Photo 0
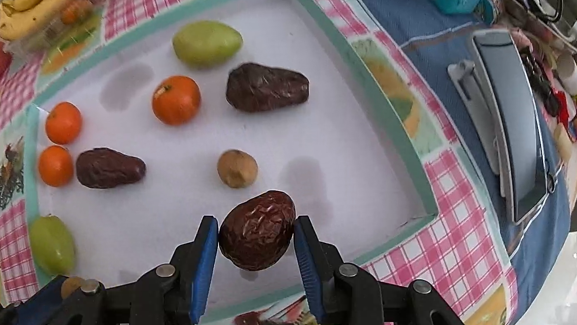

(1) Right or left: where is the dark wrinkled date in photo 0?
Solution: Left.
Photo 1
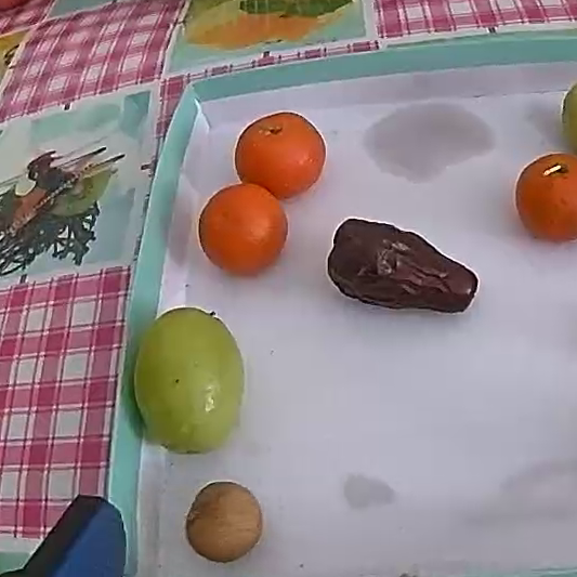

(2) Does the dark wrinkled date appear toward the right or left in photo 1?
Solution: Right.
